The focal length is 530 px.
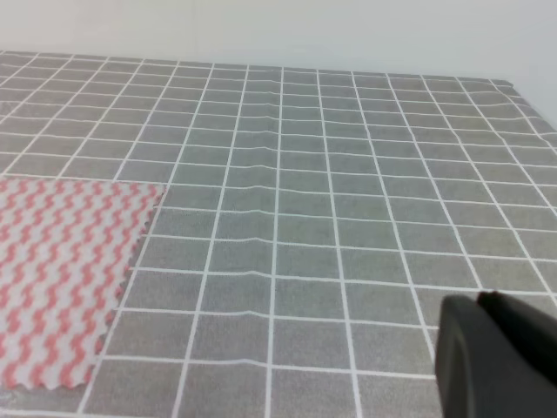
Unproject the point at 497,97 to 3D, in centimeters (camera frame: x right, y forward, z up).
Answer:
(28.4, 66.6, 15.8)

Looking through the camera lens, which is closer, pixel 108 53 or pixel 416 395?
pixel 416 395

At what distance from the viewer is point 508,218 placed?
17.32 inches

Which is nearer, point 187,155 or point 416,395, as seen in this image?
point 416,395

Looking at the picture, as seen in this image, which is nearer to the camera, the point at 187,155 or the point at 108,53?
the point at 187,155

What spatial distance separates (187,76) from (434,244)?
15.94 inches

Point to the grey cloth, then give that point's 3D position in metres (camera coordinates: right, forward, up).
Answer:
[348,218], at (0.064, 0.427, 0.005)

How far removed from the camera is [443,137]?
563 mm

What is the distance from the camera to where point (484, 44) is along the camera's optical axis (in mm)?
695

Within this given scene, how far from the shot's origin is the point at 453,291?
0.359 m

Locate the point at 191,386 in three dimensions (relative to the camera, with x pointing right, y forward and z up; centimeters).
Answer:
(-4.2, 28.3, -8.6)

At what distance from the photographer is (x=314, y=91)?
65.2 cm

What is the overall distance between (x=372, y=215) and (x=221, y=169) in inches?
5.66

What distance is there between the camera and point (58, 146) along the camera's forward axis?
19.55 inches

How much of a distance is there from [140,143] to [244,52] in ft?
0.849

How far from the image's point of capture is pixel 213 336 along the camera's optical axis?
0.314 metres

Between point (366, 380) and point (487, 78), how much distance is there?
1.857ft

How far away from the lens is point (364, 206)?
0.442 metres
